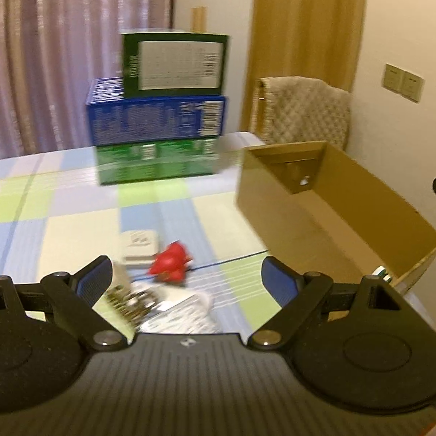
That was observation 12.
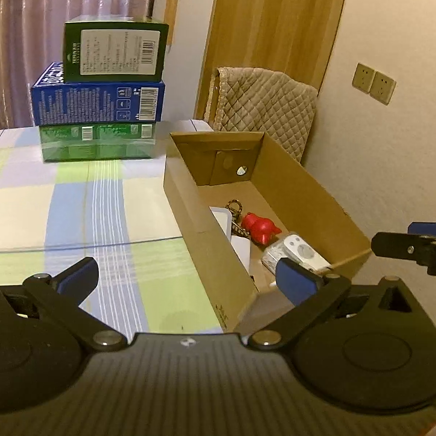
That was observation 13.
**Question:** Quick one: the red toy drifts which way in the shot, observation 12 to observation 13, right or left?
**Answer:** Right.

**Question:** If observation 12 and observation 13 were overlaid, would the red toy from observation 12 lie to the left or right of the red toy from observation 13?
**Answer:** Left.

